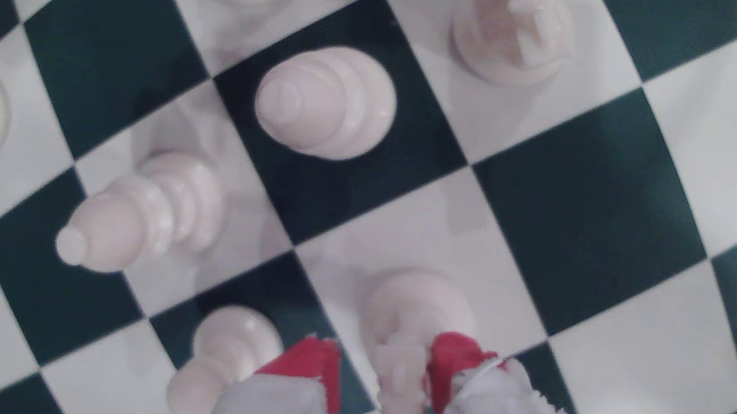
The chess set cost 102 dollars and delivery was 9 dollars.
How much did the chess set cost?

The chess set cost 102 dollars.

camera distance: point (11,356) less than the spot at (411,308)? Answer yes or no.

no

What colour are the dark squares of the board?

Dark green.

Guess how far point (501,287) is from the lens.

12.9 cm

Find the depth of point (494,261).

12.9 cm

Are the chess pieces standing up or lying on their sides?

Standing upright.

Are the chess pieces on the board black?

No, they're white.

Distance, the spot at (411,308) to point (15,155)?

9.8 cm

